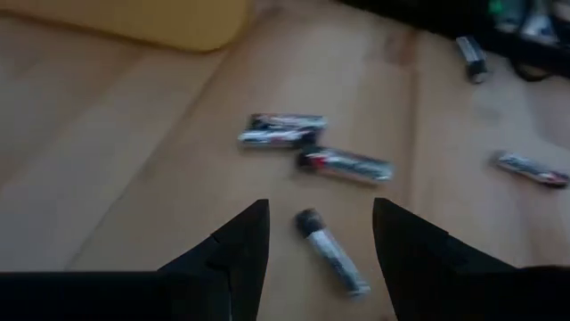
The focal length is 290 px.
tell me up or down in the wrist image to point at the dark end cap down
